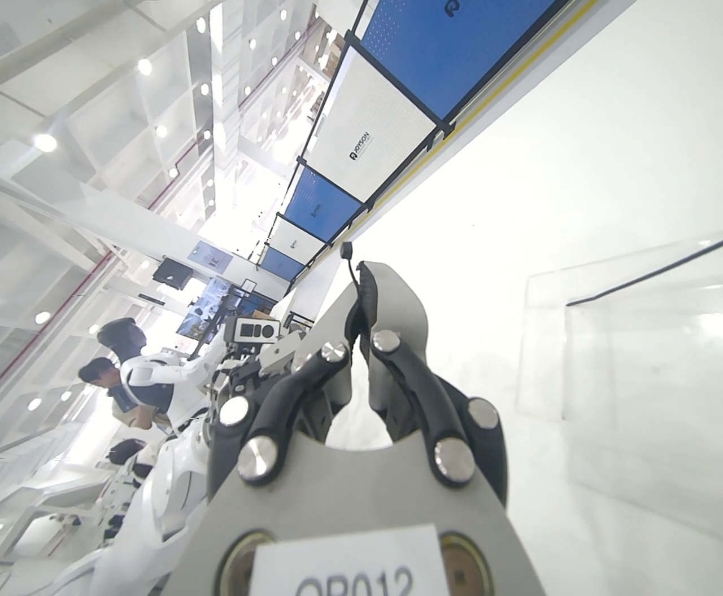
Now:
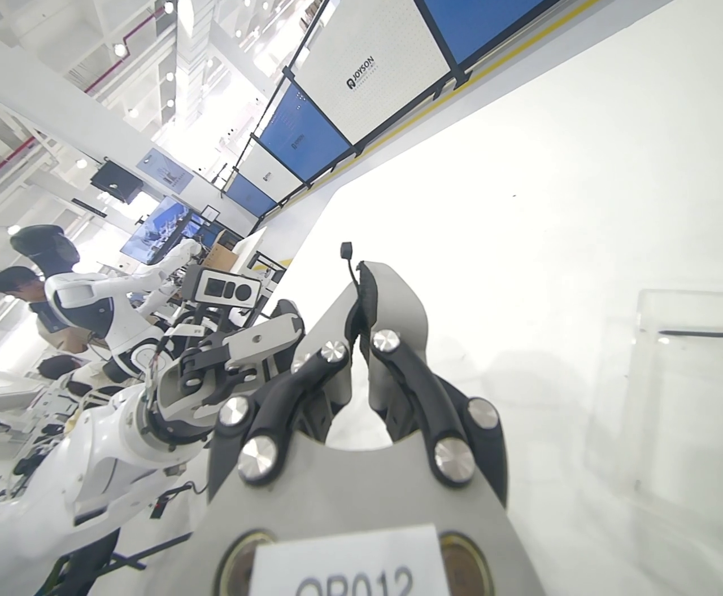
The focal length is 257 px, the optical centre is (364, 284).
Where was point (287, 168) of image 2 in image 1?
[310, 234]
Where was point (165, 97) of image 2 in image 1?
[207, 199]
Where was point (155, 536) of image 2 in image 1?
out of view
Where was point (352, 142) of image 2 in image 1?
[363, 200]
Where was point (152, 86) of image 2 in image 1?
[197, 193]
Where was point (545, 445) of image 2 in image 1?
[507, 411]
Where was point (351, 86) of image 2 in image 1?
[354, 157]
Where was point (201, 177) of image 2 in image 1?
[239, 256]
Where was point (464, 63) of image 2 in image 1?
[447, 117]
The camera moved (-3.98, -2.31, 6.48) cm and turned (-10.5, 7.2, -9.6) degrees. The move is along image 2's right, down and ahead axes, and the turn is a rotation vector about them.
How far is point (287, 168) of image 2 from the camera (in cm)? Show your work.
Same point in image 1: (310, 234)
Lens distortion: small
Corrected for the turn = (310, 234) rotated by (10.5, -7.2, 9.6) degrees = (285, 168)
Disparity in x = 285 - 287 = -2 px, too small to triangulate
Depth by eye: about 381.8 cm
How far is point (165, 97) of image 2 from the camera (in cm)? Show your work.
Same point in image 1: (207, 199)
Lens distortion: small
Corrected for the turn = (207, 199) rotated by (10.5, -7.2, 9.6) degrees = (164, 97)
Disparity in x = 164 - 165 = -1 px, too small to triangulate
Depth by eye: about 431.1 cm
